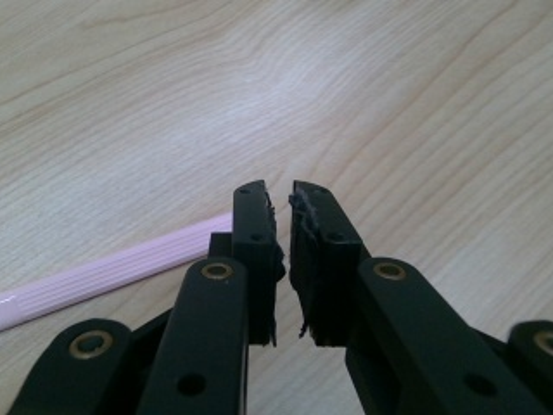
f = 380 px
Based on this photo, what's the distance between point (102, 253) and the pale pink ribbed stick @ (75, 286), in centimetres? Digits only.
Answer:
1.5
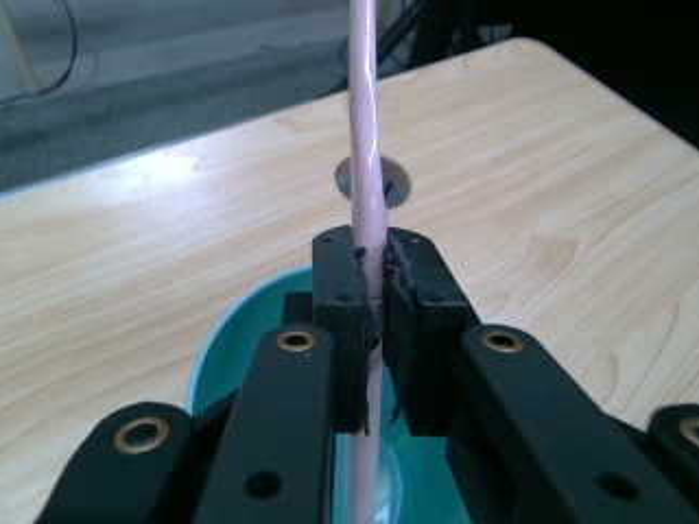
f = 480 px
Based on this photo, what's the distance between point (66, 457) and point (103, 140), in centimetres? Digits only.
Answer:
118.4
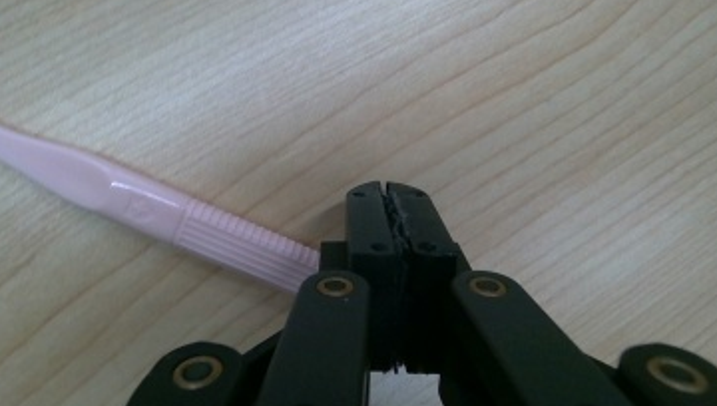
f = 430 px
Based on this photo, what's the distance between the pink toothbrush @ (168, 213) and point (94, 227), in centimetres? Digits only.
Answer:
1.7
